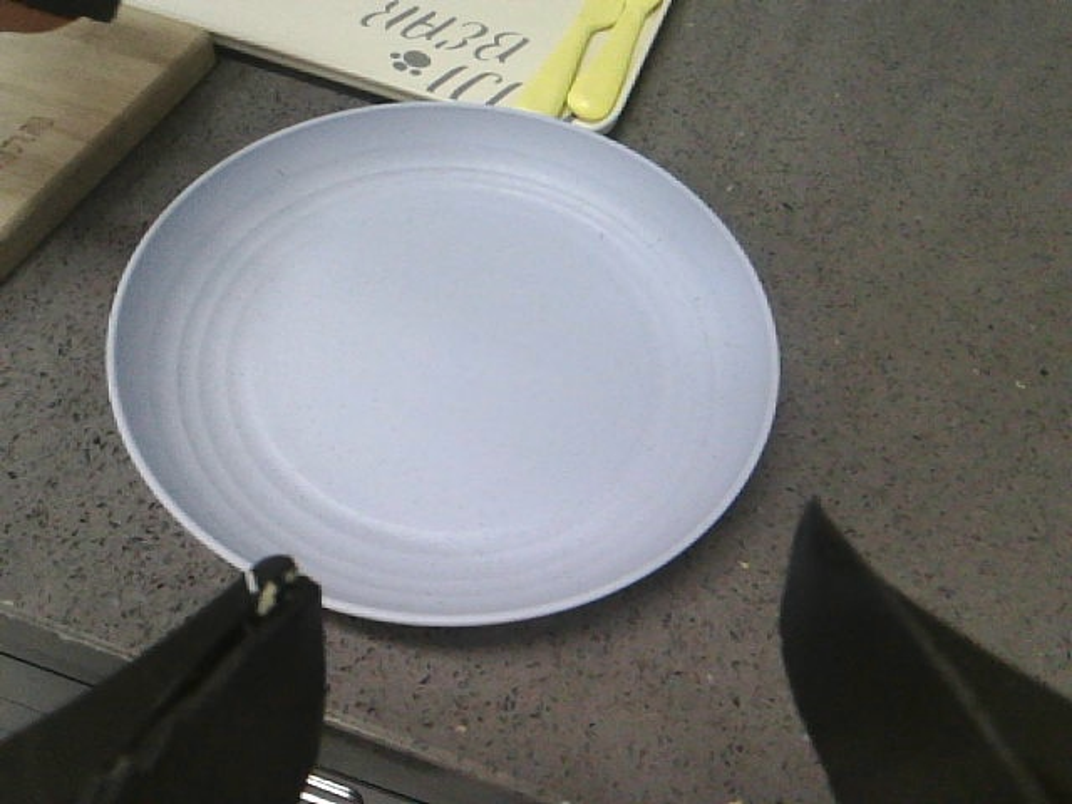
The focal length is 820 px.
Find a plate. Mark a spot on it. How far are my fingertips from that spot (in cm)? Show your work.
Where the fingertips would meet: pixel (551, 609), depth ≈ 11.7 cm
Plate: pixel (444, 352), depth ≈ 31.3 cm
Ahead = object depth - fingertip depth = 31.3 - 11.7 = 19.6 cm
Right of the fingertips ≈ -3.6 cm
Down from the fingertips ≈ -4.3 cm
Straight-line distance = √(ahead² + right² + down²) = √(19.6² + (-3.6)² + (-4.3)²) = 20.4 cm
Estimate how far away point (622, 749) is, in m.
0.237
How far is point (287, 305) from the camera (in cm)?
31.9
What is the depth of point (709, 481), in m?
0.269
